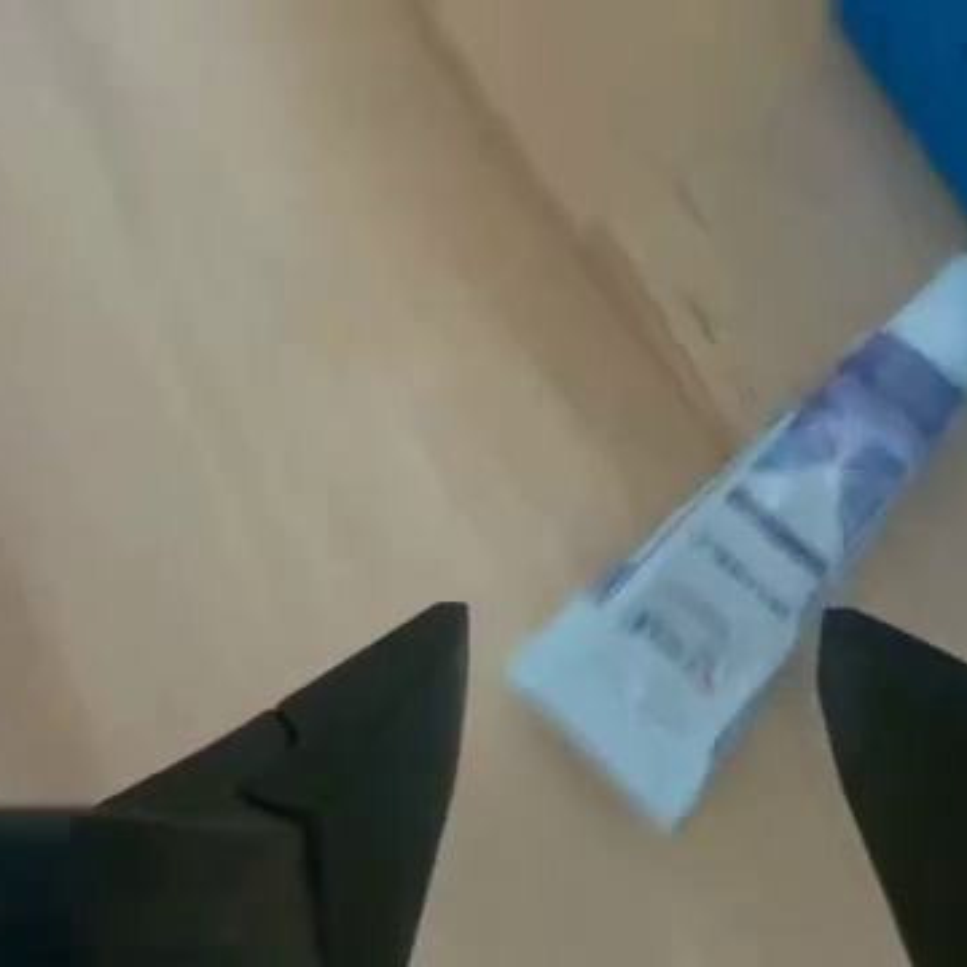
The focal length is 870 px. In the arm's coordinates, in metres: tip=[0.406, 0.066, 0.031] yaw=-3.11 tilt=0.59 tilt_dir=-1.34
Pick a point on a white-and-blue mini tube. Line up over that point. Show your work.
White-and-blue mini tube: pixel (769, 546)
Where the gripper would land: (669, 646)
Offset right in the image: about 0.016 m
Offset up in the image: about 0.015 m
Image right, in the arm's axes = (cos(yaw), sin(yaw)) = (cos(-3.11), sin(-3.11)) = (-1.000, -0.032)
Image up, in the arm's axes = (-sin(yaw), cos(yaw)) = (0.032, -1.000)
Move = offset right * image right + offset up * image up = 0.016 * (-1.000, -0.032) + 0.015 * (0.032, -1.000) = (-0.016, -0.016) m
New position = tip + move = (0.406, 0.066) + (-0.016, -0.016) = (0.390, 0.050) m
Distance to move = sqrt((-0.016)^2 + (-0.016)^2) = 0.023 m
Lined up before the move (within 0.02 m)? 0.023 >= 0.02, so no
